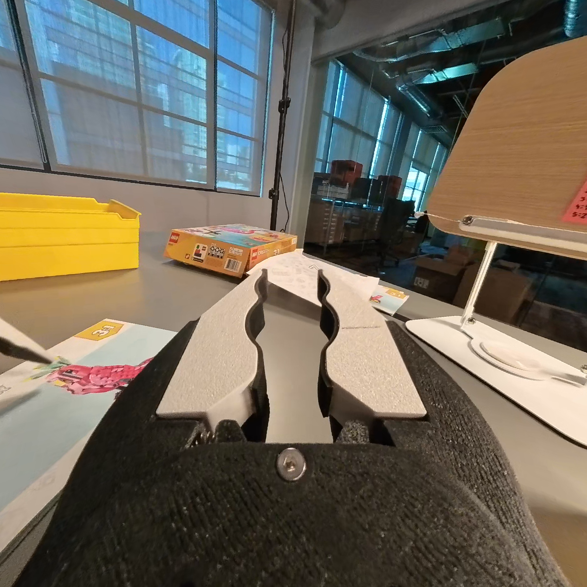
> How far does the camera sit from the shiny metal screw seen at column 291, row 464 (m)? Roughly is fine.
0.05 m
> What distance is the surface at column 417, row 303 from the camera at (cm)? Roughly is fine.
49 cm
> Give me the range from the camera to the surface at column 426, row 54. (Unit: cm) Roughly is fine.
324 cm
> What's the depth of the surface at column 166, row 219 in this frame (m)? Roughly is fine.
2.82 m
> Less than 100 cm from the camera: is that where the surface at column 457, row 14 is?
no
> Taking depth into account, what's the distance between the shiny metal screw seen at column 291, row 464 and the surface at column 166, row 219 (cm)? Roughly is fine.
324 cm
